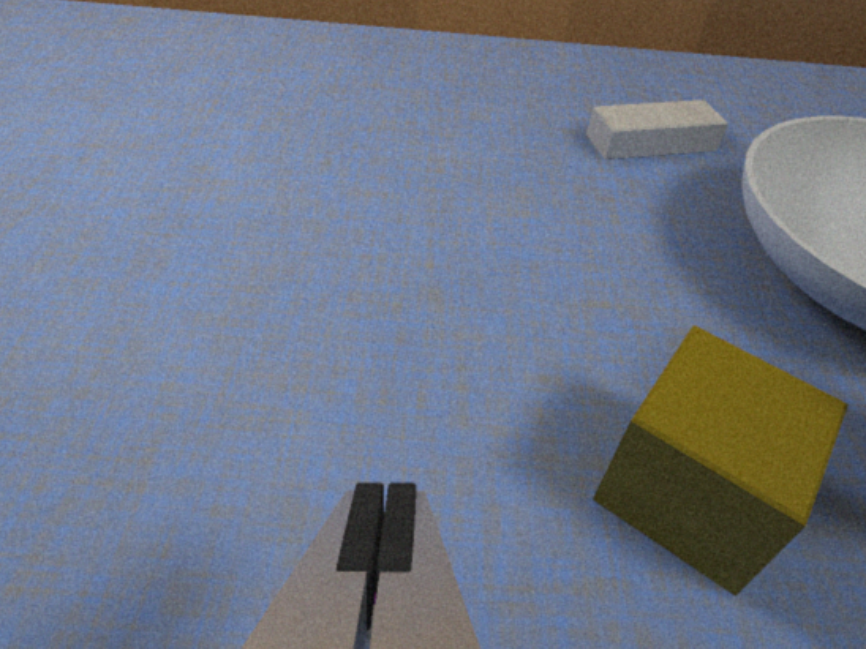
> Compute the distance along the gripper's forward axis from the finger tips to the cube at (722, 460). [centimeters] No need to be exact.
4
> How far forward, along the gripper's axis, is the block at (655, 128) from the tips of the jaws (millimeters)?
244
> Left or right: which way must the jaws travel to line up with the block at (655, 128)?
right
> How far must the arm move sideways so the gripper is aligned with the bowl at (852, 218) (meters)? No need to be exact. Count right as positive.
0.23
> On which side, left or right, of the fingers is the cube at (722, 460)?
right
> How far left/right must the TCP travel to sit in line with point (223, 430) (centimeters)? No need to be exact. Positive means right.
-6
